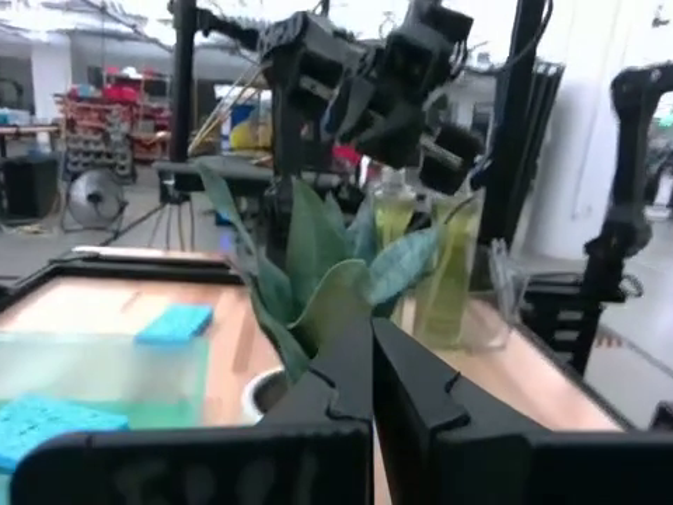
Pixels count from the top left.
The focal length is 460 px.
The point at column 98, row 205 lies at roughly 3.26m from the camera.
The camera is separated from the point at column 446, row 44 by 0.37m.
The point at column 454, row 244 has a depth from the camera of 0.56m.
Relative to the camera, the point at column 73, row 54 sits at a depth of 3.41m.
